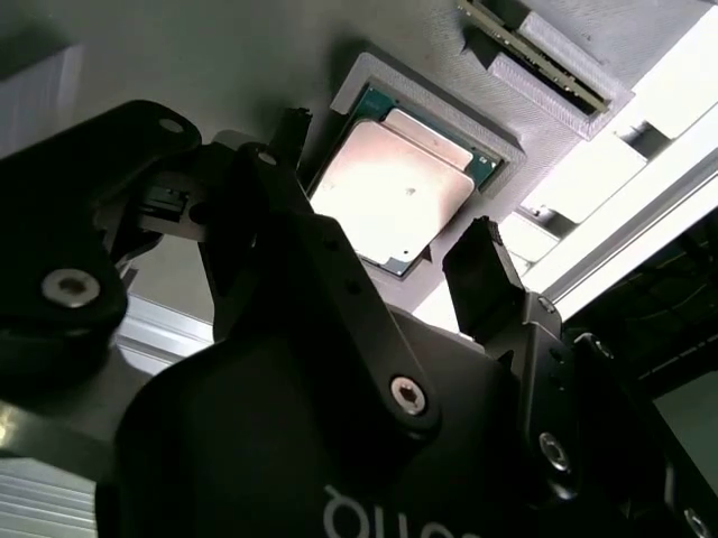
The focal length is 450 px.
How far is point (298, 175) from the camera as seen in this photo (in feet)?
0.48

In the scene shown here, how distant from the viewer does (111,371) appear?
6.4 centimetres

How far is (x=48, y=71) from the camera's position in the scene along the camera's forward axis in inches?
4.67

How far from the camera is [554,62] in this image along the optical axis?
104mm

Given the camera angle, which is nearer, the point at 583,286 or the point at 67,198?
the point at 67,198

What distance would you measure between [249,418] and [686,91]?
0.16m

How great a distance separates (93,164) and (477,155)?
9.9 centimetres

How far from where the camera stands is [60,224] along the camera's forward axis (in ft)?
0.22

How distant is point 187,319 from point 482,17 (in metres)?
0.17

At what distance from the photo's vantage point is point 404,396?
69mm

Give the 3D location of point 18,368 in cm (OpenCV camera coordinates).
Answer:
(-4.3, 1.3, 5.6)

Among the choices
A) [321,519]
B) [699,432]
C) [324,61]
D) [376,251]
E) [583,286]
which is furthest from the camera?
[699,432]

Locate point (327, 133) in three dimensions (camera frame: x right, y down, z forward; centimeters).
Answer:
(-0.9, -4.2, 13.9)

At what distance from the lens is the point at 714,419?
0.98 metres

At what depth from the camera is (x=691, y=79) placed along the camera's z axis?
0.13 m

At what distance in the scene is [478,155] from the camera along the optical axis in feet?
0.43

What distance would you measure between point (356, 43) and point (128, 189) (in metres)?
0.07

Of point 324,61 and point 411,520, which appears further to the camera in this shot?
point 324,61

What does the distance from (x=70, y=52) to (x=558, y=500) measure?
15.7 cm

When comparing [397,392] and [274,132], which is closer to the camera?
[397,392]

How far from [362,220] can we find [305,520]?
0.333 ft

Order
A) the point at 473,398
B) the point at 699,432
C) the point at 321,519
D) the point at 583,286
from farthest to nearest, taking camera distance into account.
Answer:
the point at 699,432 > the point at 583,286 > the point at 473,398 > the point at 321,519

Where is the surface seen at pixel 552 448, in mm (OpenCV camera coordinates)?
(33, 31, 75)
